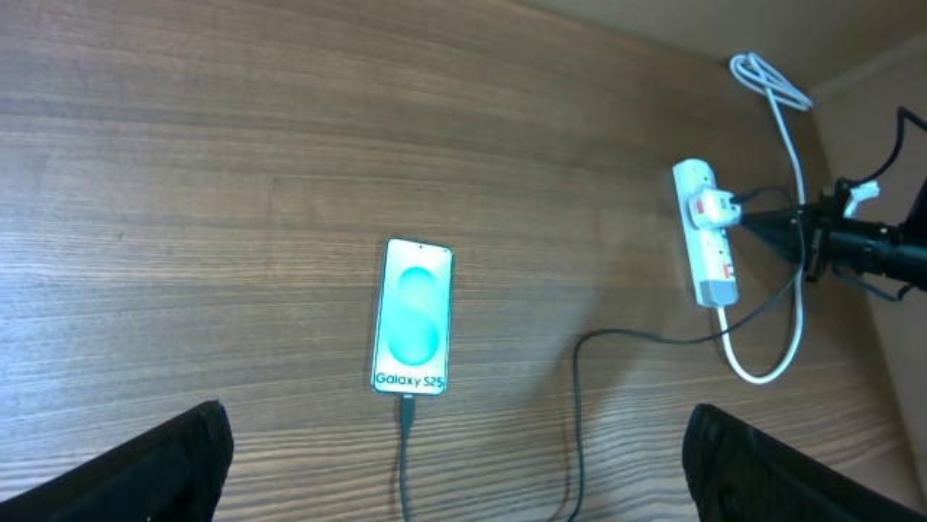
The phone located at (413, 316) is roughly 7cm across.
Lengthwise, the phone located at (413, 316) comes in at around 14cm.
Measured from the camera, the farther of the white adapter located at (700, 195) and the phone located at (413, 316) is the white adapter.
